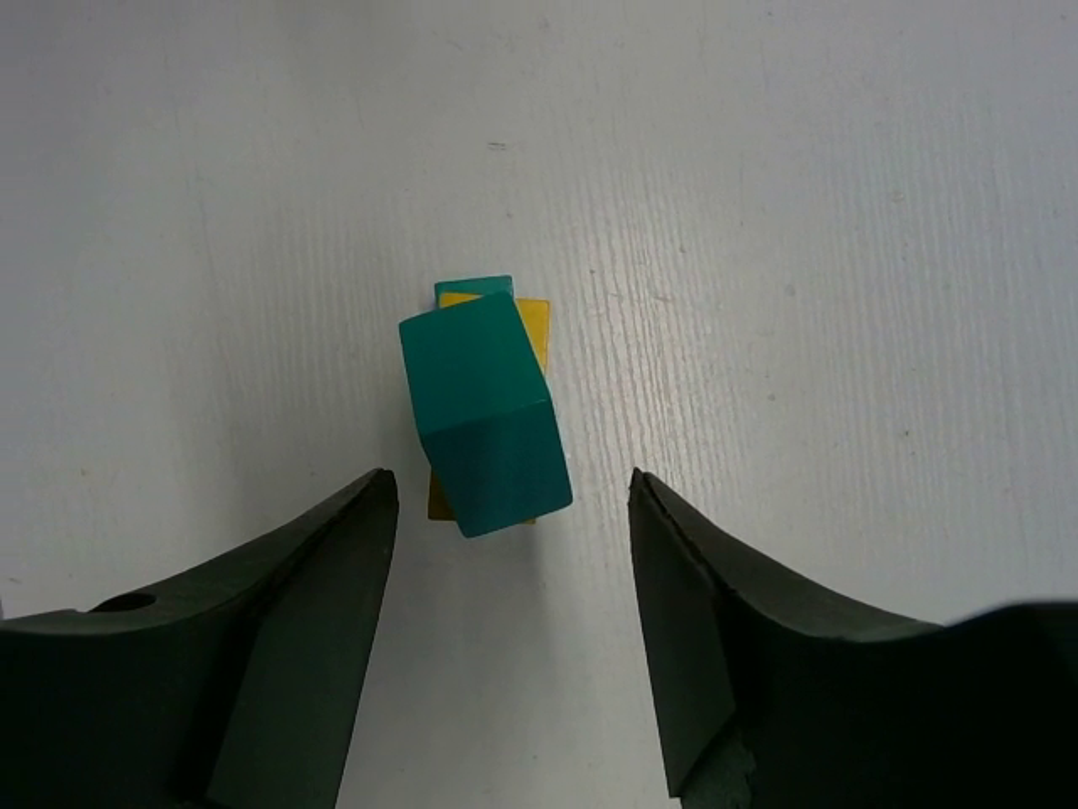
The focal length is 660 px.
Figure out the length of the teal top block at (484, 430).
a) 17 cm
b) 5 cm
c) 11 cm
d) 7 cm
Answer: b
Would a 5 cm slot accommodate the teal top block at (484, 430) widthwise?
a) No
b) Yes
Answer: b
